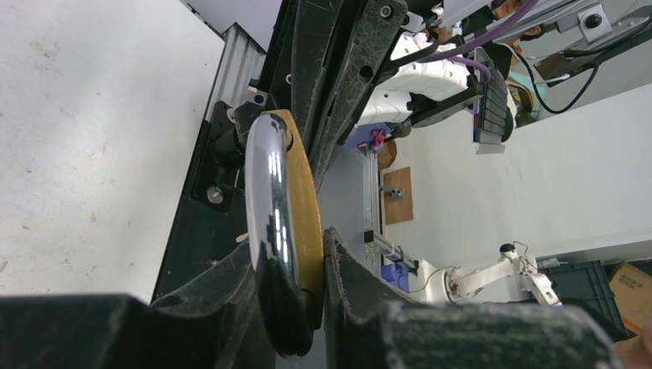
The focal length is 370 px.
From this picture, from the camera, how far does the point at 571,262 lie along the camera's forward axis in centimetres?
215.0

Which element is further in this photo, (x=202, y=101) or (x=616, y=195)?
(x=616, y=195)

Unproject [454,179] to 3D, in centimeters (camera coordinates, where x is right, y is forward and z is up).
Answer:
(93.8, 272.2, 3.4)

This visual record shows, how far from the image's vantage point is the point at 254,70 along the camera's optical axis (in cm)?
76.7

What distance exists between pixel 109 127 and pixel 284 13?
1.167 ft

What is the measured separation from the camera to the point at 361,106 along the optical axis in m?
0.226

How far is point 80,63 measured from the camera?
1.504 feet

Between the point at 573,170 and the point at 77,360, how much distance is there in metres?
2.749

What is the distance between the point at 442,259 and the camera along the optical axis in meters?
2.509

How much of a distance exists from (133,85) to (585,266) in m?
2.364

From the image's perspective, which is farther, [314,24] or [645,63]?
[645,63]

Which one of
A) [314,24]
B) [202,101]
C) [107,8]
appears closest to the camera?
[314,24]

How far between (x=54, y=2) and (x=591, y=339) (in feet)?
2.009

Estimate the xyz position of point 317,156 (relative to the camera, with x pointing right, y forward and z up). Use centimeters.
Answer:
(-0.4, 19.4, 1.4)

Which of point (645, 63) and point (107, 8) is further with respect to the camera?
point (645, 63)

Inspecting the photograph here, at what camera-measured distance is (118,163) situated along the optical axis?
463mm

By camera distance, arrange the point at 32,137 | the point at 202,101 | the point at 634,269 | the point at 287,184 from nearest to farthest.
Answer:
the point at 287,184, the point at 32,137, the point at 202,101, the point at 634,269

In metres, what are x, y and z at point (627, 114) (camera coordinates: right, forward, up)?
(1.831, 2.274, 0.424)

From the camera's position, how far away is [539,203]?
2.325 meters

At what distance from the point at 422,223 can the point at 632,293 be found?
1.207m

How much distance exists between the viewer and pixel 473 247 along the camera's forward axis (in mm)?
2430

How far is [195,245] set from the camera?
519mm

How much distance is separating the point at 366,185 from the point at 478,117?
41.2 cm
